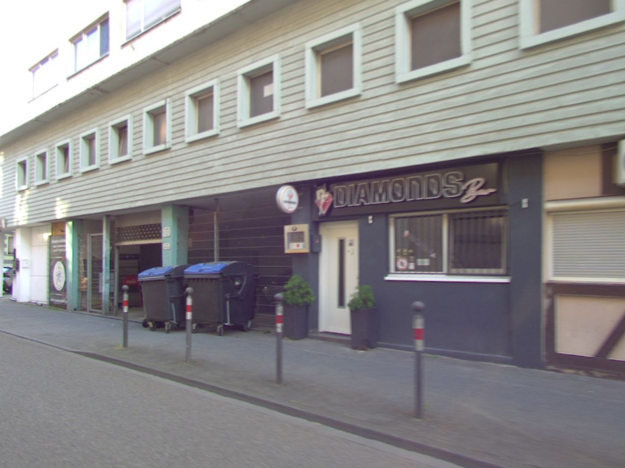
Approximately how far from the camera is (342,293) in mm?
8534

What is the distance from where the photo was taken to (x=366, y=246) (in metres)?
8.02

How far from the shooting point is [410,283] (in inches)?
294

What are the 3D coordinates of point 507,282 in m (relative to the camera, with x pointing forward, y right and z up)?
(6.49, 2.74, -0.66)

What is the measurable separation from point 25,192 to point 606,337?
19.1 metres

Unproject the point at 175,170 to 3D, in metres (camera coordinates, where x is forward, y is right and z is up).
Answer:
(11.30, -3.26, 1.47)

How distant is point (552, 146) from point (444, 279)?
2341mm

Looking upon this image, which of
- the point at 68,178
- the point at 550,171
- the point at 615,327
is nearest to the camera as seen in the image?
the point at 615,327

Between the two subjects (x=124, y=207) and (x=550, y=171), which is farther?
(x=124, y=207)

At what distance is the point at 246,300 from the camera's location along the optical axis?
968 centimetres

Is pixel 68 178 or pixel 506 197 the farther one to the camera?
pixel 68 178

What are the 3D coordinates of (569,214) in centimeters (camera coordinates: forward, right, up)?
(612, 341, 25)

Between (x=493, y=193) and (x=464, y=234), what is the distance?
0.72 metres

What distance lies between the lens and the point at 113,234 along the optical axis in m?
16.8

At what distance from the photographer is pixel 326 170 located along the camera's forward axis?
8.27 metres

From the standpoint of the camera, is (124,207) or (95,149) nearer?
(124,207)

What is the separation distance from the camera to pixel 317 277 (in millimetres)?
8908

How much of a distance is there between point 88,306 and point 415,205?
478 inches

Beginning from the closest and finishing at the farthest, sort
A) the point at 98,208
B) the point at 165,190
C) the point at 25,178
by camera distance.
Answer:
the point at 165,190
the point at 98,208
the point at 25,178

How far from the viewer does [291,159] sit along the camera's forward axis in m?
8.80

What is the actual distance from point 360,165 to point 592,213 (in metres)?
3.47

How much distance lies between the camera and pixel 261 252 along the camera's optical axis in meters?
25.1

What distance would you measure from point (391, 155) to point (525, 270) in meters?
2.61
